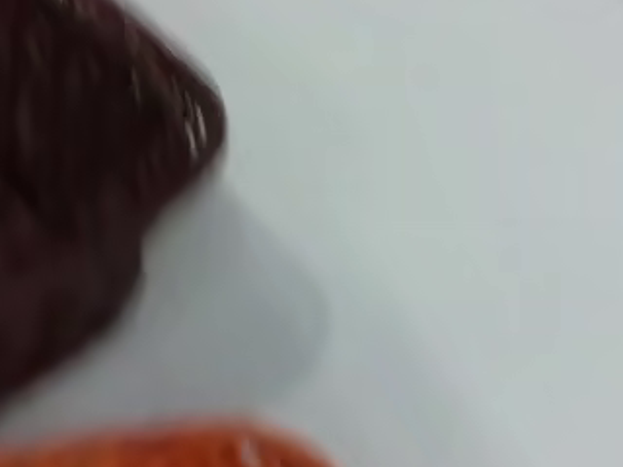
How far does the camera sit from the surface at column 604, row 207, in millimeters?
approximately 405 millimeters
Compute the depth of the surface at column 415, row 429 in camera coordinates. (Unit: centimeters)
approximately 33.9 centimeters
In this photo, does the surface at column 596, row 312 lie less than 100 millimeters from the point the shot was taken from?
no
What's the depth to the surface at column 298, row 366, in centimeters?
approximately 34.8 centimeters
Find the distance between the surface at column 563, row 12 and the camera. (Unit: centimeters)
approximately 47.3 centimeters
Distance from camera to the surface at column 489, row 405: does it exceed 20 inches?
no
